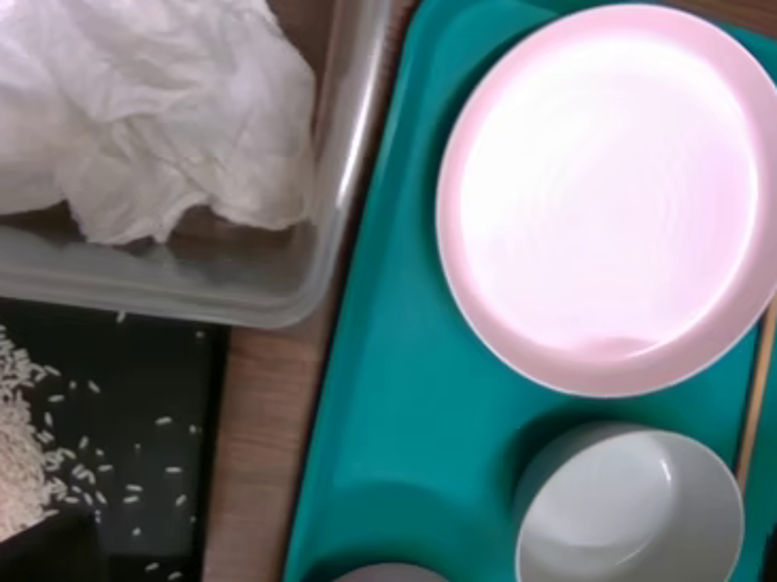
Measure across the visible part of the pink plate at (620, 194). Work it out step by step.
Actual size ≈ 18.7 cm
Edge pixels: (619, 5), (619, 396)
Size in the image = 396 - 5 = 391 px
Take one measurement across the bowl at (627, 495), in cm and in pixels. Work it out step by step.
Actual size ≈ 11.6 cm
Edge pixels: (519, 536), (741, 536)
Size in the image = 741 - 519 = 222 px
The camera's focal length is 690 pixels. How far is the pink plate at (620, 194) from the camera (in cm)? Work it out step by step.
Distance = focal length × actual size / size in the image = 690 × 18.7 / 391 = 33.0 cm
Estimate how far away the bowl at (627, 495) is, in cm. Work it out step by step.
Distance = focal length × actual size / size in the image = 690 × 11.6 / 222 = 36.1 cm
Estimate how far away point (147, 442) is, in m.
0.33
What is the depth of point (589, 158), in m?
0.34
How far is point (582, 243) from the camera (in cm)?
34.5
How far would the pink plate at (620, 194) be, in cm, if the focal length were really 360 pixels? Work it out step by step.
Distance = focal length × actual size / size in the image = 360 × 18.7 / 391 = 17.2 cm
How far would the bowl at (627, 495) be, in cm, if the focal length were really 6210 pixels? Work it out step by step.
Distance = focal length × actual size / size in the image = 6210 × 11.6 / 222 = 324.5 cm
